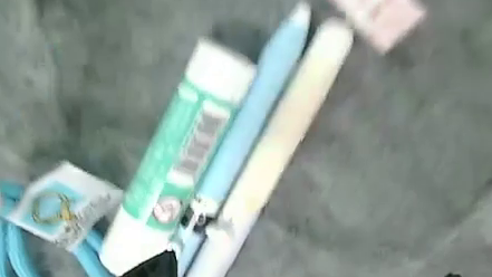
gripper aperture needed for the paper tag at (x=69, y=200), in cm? 2.7 cm
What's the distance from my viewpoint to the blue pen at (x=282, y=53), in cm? 15.8 cm
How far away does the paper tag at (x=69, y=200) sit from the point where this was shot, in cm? 17.3 cm
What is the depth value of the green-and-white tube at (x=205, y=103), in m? 0.158 m
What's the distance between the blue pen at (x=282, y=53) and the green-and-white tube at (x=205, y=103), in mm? 29 mm
